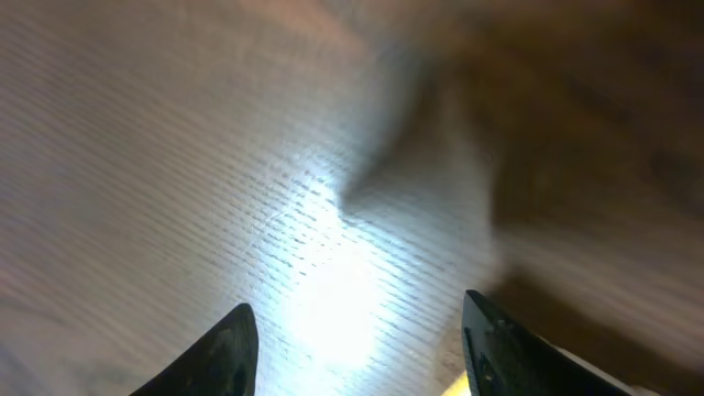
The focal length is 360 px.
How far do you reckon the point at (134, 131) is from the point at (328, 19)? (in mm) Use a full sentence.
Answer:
Going straight from the point at (134, 131) to the point at (328, 19) covers 89 millimeters.
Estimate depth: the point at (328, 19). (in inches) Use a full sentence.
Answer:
The distance between the lens and the point at (328, 19) is 4.2 inches.
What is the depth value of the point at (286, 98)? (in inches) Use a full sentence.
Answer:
The estimated depth of the point at (286, 98) from the camera is 4.7 inches.
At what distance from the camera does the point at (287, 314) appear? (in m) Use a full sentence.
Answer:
The camera sees the point at (287, 314) at a depth of 0.148 meters.
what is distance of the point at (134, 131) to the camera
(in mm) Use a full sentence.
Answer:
From the viewpoint of this photo, the point at (134, 131) is 140 millimeters away.
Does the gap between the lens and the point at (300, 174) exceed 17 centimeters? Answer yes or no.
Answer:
no
